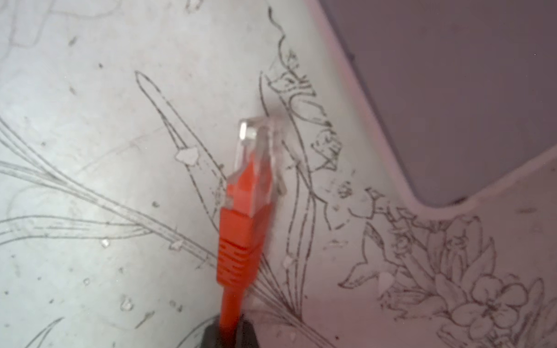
The actual distance between point (144, 140) and the white rectangular plastic switch at (485, 40) is close to 79 mm.
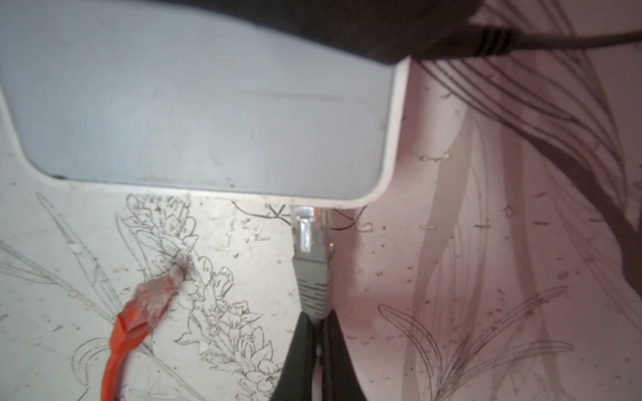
The actual distance between point (500, 171) and the white switch at (208, 104) is close to 93 mm.
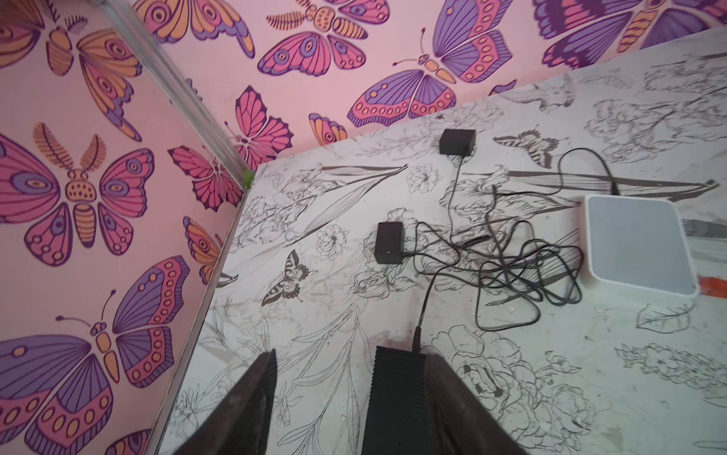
The actual distance between point (583, 176) and the black adapter at (397, 393) is close to 340 mm.
